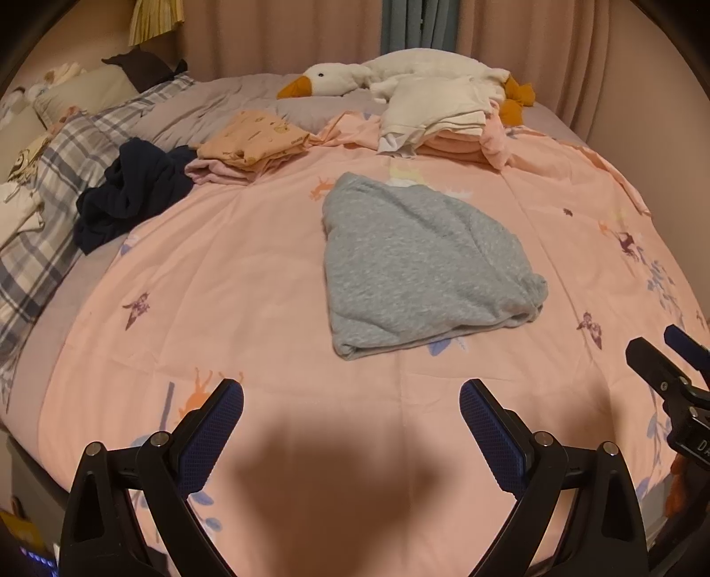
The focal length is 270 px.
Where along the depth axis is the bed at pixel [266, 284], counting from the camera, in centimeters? The bed at pixel [266, 284] appears at a camera distance of 29.6 centimeters.
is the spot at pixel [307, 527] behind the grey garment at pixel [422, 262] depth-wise No
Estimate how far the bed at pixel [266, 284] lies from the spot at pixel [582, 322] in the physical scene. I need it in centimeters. A straight line from the spot at pixel [582, 322] to the bed at pixel [266, 284] would be 39.8 centimeters long.
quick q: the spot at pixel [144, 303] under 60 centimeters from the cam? Yes
